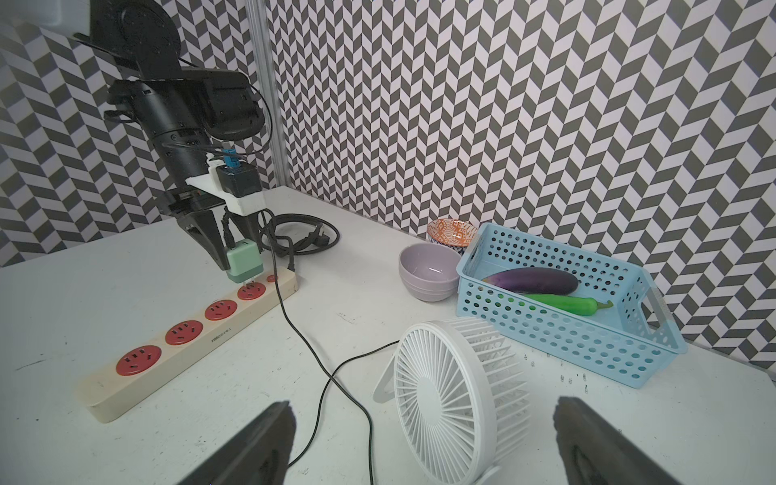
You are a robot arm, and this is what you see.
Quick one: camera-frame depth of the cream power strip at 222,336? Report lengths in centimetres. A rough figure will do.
36

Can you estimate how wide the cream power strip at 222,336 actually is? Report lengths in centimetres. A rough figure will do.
5

